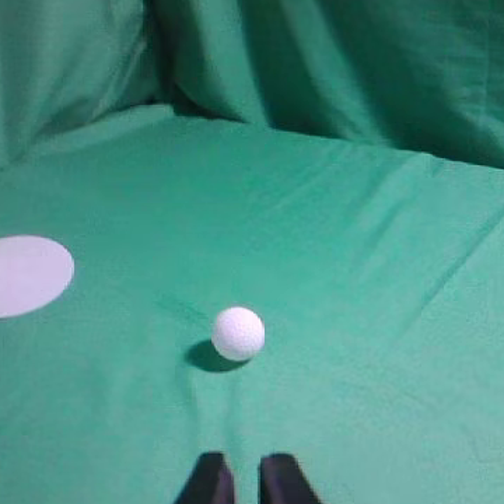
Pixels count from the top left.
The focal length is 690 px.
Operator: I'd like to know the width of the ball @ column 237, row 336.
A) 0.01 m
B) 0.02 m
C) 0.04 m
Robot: C
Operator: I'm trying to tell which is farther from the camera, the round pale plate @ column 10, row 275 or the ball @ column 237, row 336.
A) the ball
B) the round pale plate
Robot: B
